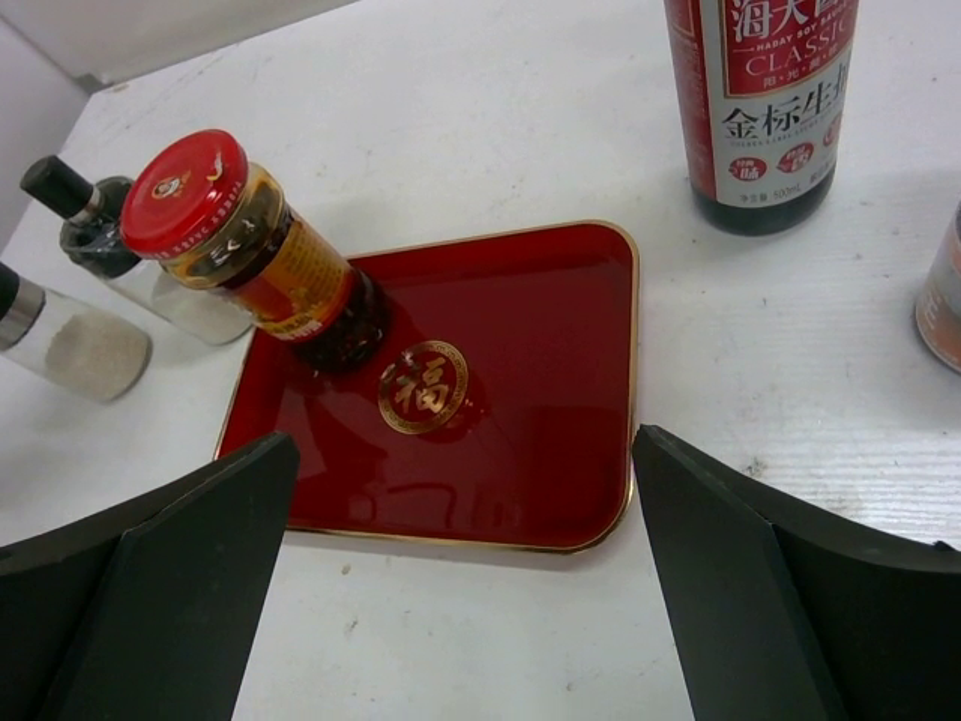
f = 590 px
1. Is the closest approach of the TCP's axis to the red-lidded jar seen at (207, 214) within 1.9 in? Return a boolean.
false
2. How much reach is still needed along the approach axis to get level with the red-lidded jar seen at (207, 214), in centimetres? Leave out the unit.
12.4
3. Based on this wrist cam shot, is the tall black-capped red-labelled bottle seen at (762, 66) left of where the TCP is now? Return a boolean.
false
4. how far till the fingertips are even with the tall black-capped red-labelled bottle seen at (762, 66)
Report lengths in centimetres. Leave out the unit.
12.7
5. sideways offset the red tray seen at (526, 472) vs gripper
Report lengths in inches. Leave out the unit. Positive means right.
1.0
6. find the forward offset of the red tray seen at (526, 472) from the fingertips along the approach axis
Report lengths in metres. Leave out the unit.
0.062
